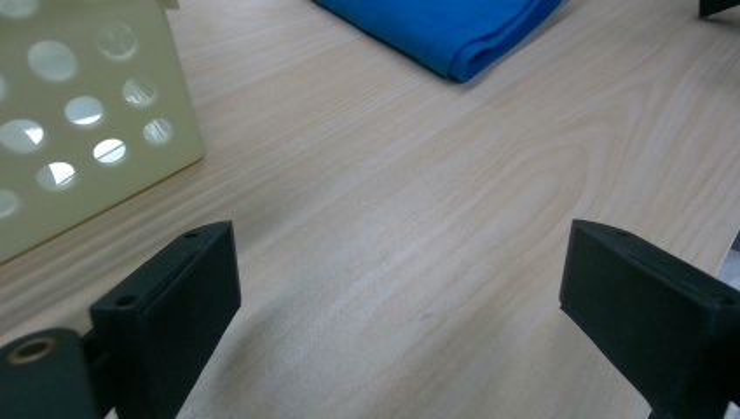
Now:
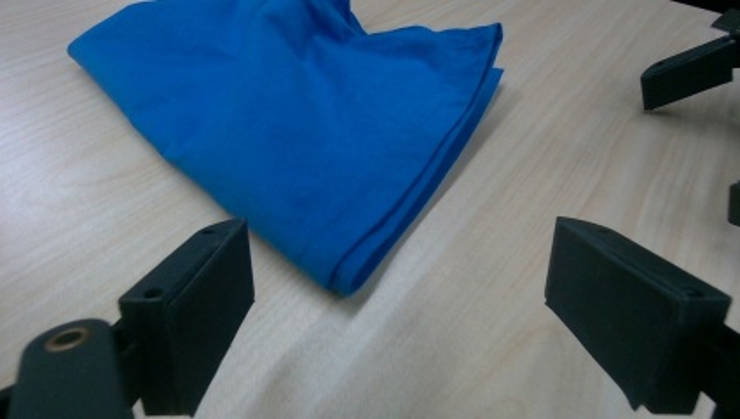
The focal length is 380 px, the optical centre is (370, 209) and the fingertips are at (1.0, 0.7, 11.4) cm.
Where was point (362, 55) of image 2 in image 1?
out of view
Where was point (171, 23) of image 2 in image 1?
out of view
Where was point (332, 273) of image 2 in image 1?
[454, 57]
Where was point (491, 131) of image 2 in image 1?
[566, 16]
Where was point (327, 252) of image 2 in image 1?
[451, 42]
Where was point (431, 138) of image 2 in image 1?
[520, 0]
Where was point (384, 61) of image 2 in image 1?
out of view
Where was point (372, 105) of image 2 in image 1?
out of view
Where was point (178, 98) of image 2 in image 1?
out of view
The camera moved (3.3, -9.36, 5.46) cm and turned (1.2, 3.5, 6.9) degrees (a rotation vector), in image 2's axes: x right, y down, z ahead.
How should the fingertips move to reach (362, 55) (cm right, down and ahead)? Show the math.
Same point in image 1: out of view, so can't triangulate
Estimated depth: about 20.2 cm
Right of the camera = (x - centre x) * depth / focal length = (362 - 370) * 20.2 / 380 = -0.4 cm
Down from the camera = (y - centre y) * depth / focal length = (55 - 209) * 20.2 / 380 = -8.2 cm
From the fingertips = (right, down, depth) - fingertips = (-0.4, -8.2, 20.2) - (1.0, 0.7, 11.4) = (-1.4, -8.9, 8.8) cm
Between the fingers? no
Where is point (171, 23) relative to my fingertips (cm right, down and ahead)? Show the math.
Same point in image 1: out of view, so can't triangulate
Estimated depth: about 21.9 cm
Right of the camera: about -11.5 cm
Down from the camera: about -10.9 cm
From the fingertips = (right, down, depth) - fingertips = (-11.5, -10.9, 21.9) - (1.0, 0.7, 11.4) = (-12.5, -11.6, 10.5) cm
Between the fingers? no
